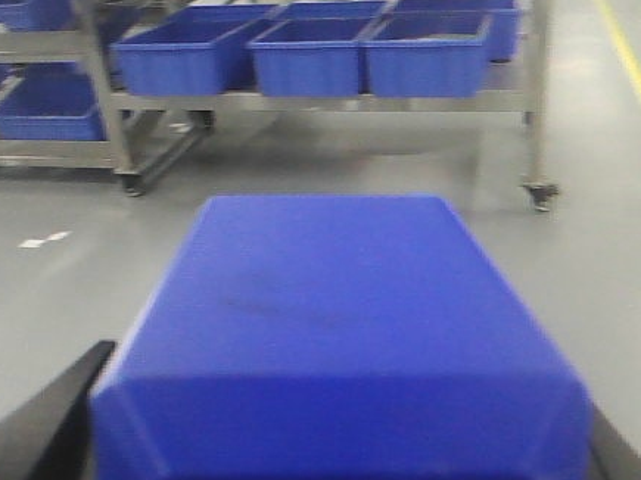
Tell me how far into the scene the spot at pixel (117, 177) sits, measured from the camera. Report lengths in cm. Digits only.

279.6

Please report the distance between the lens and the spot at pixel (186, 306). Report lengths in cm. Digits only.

8.5

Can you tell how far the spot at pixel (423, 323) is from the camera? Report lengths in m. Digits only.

0.082

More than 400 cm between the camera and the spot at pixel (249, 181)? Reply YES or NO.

NO

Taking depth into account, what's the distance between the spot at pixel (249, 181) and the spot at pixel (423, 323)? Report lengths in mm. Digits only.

2593

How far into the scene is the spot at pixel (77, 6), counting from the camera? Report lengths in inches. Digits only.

96.9

